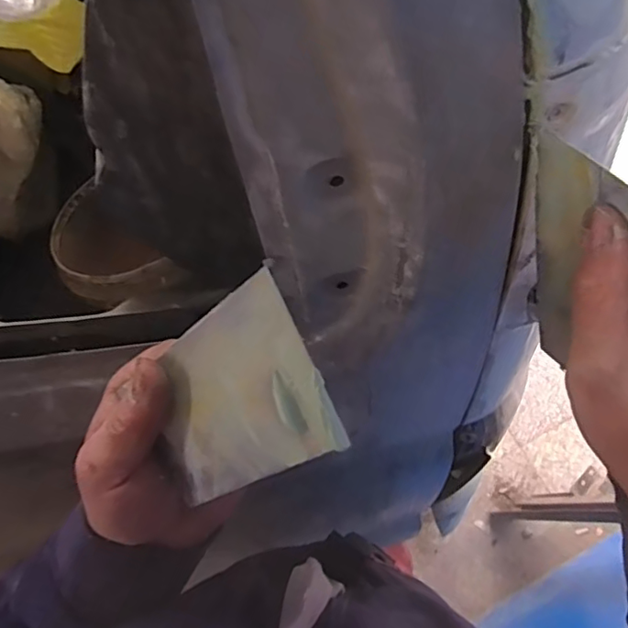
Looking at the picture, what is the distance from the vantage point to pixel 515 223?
30.7cm

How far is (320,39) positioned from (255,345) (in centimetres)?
11.8

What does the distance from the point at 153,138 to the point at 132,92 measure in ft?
0.114

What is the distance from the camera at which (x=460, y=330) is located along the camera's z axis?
1.244ft

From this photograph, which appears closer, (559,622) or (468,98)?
(468,98)

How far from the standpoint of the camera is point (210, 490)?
288 millimetres

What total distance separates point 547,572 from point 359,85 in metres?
1.482

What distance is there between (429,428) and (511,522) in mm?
1097

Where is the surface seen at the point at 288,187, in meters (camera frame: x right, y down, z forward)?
(-0.012, -0.060, 0.265)

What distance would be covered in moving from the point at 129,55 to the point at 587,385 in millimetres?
282

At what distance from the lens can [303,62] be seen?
21.2cm

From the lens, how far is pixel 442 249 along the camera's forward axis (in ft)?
0.998

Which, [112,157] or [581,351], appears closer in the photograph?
[581,351]

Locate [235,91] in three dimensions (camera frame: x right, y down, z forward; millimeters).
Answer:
(-31, -88, 221)

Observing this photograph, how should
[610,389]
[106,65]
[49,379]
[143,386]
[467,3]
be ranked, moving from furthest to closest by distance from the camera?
[49,379] > [106,65] > [143,386] > [610,389] > [467,3]

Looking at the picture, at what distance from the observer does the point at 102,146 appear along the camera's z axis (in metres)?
0.342

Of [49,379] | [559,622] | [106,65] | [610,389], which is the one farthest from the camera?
[559,622]

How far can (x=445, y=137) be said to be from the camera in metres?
0.241

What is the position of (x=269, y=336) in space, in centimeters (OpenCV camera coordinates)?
(-1.7, 0.9, 22.3)

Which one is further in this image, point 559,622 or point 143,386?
point 559,622

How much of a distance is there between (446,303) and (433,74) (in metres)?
0.159

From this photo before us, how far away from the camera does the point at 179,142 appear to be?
36.6cm

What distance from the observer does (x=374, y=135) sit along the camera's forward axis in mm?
238
